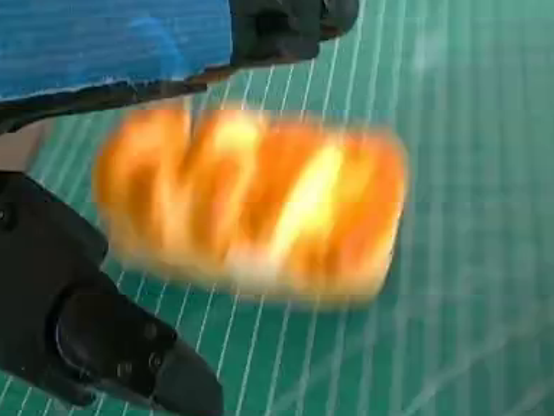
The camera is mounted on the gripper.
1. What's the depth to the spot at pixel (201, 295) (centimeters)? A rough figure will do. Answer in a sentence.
The z-distance from the camera to the spot at pixel (201, 295) is 21 centimeters.
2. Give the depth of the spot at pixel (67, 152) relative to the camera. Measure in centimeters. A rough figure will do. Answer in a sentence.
The distance between the lens and the spot at pixel (67, 152) is 27 centimeters.
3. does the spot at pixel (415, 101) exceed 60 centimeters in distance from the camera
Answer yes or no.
no
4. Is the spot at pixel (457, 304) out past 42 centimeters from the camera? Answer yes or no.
no
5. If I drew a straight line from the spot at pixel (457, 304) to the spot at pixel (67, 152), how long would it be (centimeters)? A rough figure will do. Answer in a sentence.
Taking depth into account, the spot at pixel (457, 304) and the spot at pixel (67, 152) are 19 centimeters apart.
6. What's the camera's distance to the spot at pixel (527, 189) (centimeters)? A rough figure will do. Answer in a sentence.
Along the camera's viewing axis, the spot at pixel (527, 189) is 22 centimeters out.
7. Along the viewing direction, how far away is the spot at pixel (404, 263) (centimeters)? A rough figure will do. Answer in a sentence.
The spot at pixel (404, 263) appears at a camera distance of 21 centimeters.
